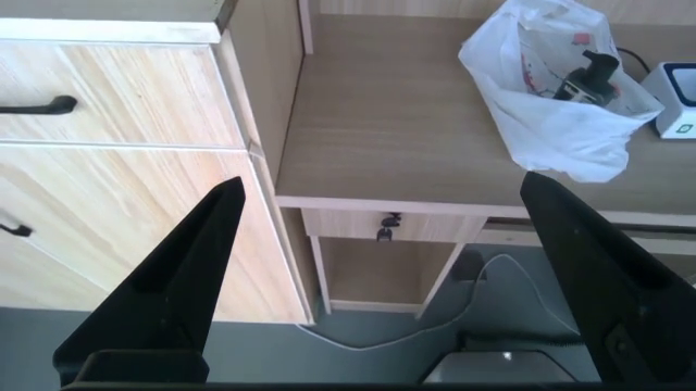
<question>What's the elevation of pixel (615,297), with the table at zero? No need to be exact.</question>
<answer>32 cm</answer>
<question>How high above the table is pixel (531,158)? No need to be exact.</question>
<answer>4 cm</answer>
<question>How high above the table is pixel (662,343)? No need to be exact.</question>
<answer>33 cm</answer>
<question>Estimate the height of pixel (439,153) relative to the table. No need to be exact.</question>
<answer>0 cm</answer>
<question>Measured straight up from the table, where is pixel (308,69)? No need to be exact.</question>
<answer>0 cm</answer>
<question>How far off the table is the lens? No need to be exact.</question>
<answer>41 cm</answer>
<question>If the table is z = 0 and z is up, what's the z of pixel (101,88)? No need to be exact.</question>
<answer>19 cm</answer>
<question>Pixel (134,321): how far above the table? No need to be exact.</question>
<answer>33 cm</answer>
